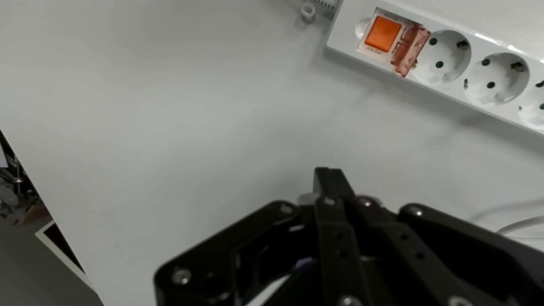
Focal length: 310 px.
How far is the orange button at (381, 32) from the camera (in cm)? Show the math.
Real span ≈ 2.1 cm
Edge pixels: (371, 28), (395, 39)
Apparent span = √((395 − 371)² + (39 − 28)²) = 26 px
Depth = focal length × real span / apparent span = 310 × 2.1 / 26 = 25.0 cm
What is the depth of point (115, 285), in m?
0.631
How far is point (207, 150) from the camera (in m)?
0.391
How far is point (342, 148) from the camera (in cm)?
33.6
